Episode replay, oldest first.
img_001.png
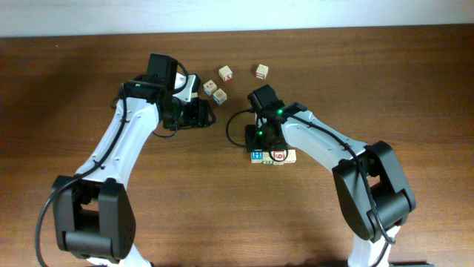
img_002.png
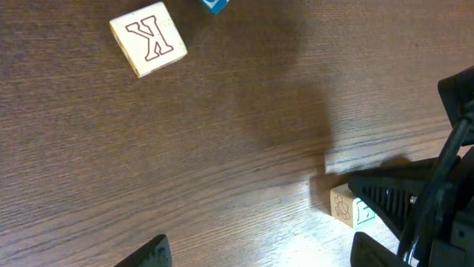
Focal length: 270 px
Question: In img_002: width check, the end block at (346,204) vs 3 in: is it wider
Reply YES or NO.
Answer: NO

